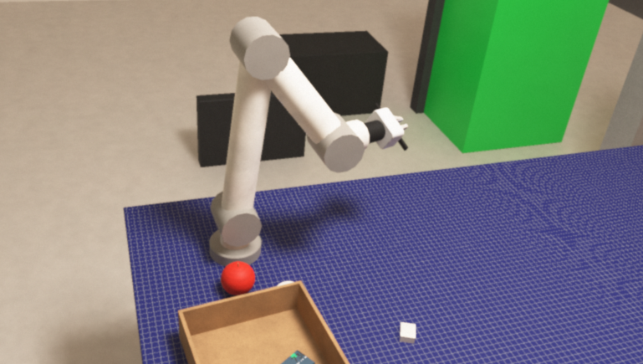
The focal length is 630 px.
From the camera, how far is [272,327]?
1314mm

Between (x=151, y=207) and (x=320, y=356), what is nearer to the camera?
(x=320, y=356)

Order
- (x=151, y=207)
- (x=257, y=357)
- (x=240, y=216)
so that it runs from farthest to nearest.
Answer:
(x=151, y=207)
(x=240, y=216)
(x=257, y=357)

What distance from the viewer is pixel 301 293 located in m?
1.323

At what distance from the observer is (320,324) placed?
4.090ft

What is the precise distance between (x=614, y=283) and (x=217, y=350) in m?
0.956

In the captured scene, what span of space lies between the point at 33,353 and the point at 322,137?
1392 millimetres

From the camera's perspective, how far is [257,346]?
127.1 centimetres

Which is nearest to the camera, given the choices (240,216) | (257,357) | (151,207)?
(257,357)

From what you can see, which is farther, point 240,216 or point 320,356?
point 240,216

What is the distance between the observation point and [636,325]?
1408 millimetres

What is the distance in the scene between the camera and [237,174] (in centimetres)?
135.2

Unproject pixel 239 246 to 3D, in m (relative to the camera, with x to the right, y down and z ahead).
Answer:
(-0.189, 0.148, 1.457)

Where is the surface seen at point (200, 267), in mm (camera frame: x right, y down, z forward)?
(-278, 196, 1453)

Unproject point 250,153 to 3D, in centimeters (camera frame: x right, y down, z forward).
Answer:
(-15.0, -6.0, 132.8)

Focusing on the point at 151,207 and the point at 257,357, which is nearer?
the point at 257,357

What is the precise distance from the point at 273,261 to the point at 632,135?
1742 millimetres

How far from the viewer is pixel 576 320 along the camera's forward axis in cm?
140.8

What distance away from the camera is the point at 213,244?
146.9 cm

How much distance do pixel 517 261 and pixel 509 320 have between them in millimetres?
216

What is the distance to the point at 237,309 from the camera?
1291 millimetres

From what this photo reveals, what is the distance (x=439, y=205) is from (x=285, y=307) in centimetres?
59.4

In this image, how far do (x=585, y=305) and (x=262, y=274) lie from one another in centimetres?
74.7
